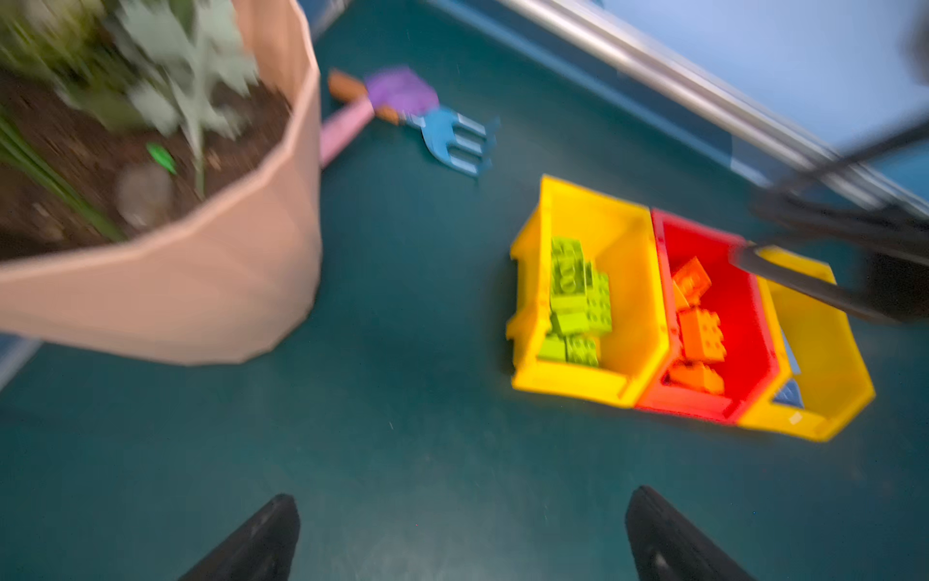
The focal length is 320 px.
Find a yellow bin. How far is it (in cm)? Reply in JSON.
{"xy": [611, 224], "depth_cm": 33.4}
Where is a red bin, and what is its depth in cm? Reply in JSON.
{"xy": [685, 238], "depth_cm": 33.9}
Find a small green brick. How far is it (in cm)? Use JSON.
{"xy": [553, 352], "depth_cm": 29.1}
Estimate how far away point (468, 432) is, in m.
0.286
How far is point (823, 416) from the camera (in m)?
0.339
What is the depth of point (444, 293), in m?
0.324
